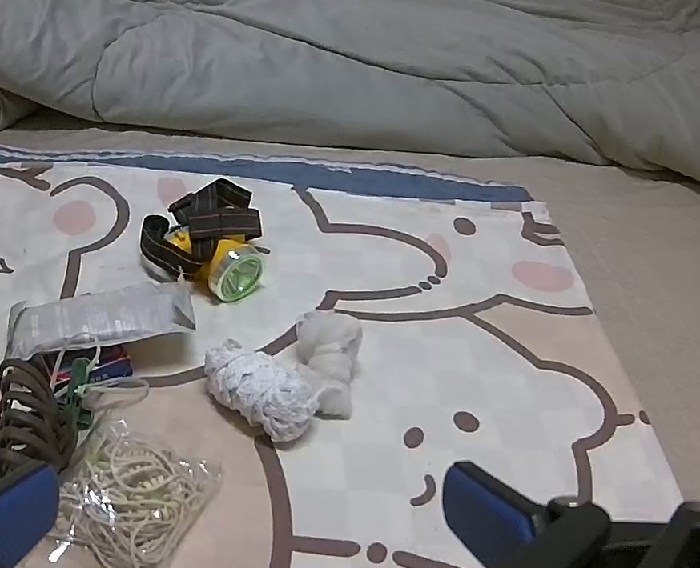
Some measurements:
Query: Between the surface at (434, 358) and the surface at (526, 567), what's the distance in meters?
Result: 0.400
Query: What depth does the camera see the surface at (203, 138) at in meters?
Result: 0.735
Query: What's the distance from my viewpoint to the surface at (434, 358) in meters?
Result: 0.468
Query: What's the range from the camera to the surface at (643, 494) in meters?
Result: 0.377
Query: What's the distance from my viewpoint to the surface at (444, 388) in meters?
Result: 0.444
Query: Find the real distance, not the image one, between the surface at (336, 178) and the surface at (420, 57). Use meters.
Result: 0.242
